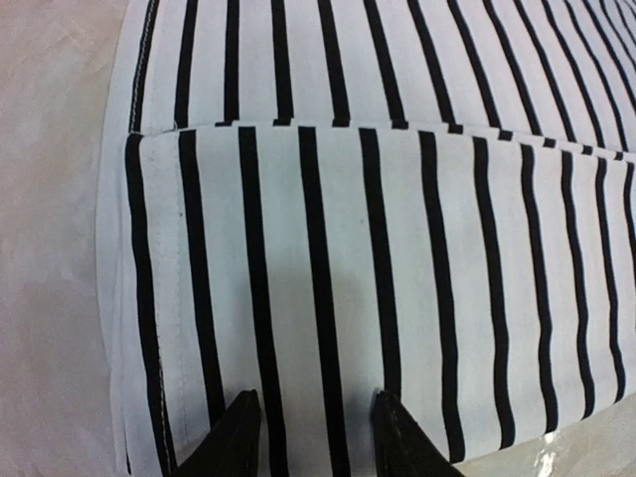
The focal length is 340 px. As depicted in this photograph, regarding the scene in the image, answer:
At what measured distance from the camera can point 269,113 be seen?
0.108 metres

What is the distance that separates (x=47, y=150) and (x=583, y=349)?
231 mm

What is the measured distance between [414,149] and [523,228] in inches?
1.83

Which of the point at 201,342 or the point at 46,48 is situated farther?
the point at 46,48

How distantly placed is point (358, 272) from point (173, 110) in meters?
0.085

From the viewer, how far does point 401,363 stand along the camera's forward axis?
95 millimetres

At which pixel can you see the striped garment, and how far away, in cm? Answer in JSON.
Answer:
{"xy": [378, 248], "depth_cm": 10.1}

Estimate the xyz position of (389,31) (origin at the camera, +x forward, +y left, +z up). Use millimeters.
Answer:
(113, -28, 78)

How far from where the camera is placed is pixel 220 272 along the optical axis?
0.329 feet

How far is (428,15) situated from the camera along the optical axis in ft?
0.374

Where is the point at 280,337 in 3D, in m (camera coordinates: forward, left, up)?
(0.097, 0.010, -0.031)

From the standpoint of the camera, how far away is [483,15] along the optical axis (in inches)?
4.49

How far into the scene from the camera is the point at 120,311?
0.328 ft

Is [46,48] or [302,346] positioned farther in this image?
[46,48]

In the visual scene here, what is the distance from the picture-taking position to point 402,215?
10.2 cm

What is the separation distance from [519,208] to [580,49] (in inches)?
3.99

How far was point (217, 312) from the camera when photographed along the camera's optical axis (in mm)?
99
